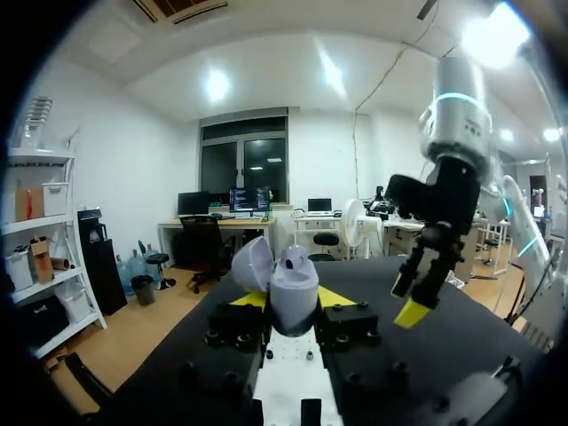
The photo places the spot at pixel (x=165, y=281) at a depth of 1.84 metres.
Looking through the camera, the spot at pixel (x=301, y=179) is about 2.81 metres away.
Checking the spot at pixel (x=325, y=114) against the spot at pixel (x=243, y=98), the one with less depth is the spot at pixel (x=243, y=98).
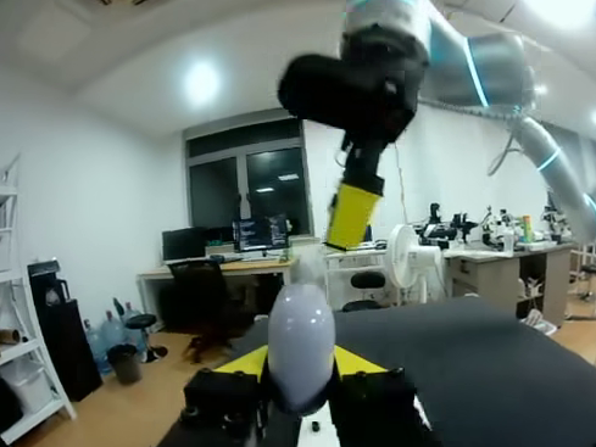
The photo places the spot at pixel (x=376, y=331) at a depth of 0.53 metres.
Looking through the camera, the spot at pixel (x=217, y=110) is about 2.72 metres away.
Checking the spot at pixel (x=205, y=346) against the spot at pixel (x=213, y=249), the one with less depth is the spot at pixel (x=205, y=346).
